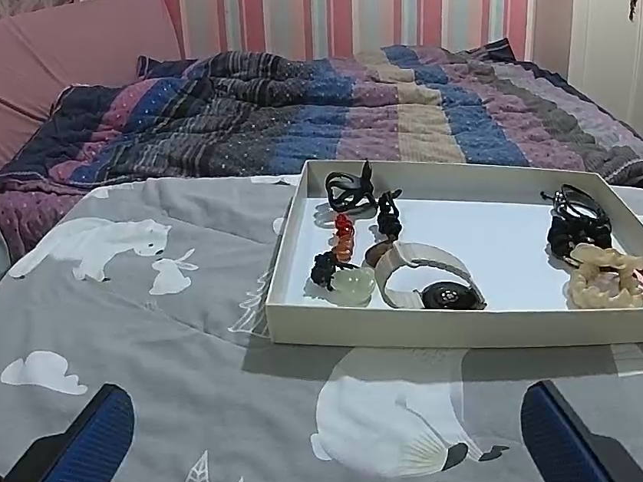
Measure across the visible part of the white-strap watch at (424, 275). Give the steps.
Real size: about 7.9 cm
Opposite edges: (375, 275), (470, 275)
Size in the image = 470 - 375 = 95 px
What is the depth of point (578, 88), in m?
2.085
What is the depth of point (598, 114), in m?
1.532
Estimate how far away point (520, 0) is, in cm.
240.1
